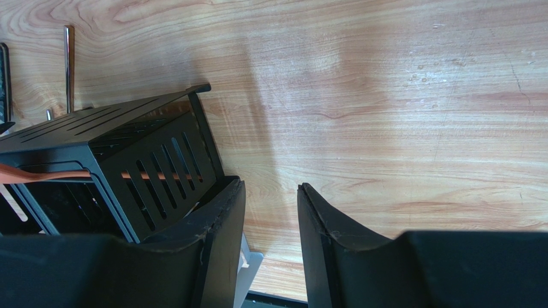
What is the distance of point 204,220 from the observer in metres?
0.09

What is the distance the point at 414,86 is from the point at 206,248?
0.639 ft

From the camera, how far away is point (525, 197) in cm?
21.0

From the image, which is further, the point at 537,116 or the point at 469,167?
the point at 469,167

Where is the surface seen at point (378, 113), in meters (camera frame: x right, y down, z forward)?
(0.086, -0.032, 0.218)

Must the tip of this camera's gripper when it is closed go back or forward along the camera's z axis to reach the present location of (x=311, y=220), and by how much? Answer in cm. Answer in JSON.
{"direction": "back", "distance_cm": 6.0}

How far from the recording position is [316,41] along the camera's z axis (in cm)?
21.0

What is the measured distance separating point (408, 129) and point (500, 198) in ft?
0.30

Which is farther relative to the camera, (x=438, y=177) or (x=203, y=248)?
(x=438, y=177)

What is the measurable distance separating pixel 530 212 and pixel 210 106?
28.2 cm

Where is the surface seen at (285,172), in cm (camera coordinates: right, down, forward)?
(1.5, 1.9, 27.4)

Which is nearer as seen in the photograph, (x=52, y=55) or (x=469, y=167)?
(x=469, y=167)

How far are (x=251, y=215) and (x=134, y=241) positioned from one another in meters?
0.16

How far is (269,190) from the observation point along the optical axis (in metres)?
0.29

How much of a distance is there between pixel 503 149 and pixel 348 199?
125mm

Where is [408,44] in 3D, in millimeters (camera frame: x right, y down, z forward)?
(96, -75, 190)

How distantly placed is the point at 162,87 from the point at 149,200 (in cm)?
13.2

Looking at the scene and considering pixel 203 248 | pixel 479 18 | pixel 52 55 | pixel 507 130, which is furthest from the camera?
pixel 52 55

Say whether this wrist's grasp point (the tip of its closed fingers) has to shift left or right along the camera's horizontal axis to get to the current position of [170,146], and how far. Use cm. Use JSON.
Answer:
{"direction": "left", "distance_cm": 7.9}

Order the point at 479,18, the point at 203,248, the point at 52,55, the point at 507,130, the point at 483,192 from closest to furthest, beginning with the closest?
the point at 203,248 < the point at 479,18 < the point at 507,130 < the point at 483,192 < the point at 52,55

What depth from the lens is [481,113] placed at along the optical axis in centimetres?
19.4

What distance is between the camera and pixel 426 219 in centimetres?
24.6

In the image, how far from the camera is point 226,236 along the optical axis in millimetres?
88

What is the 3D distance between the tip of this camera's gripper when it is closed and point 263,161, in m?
0.13

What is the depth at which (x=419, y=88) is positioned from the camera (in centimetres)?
20.1

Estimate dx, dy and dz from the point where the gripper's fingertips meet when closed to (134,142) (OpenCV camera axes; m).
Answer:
(-0.093, -0.024, 0.039)

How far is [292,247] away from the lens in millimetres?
318
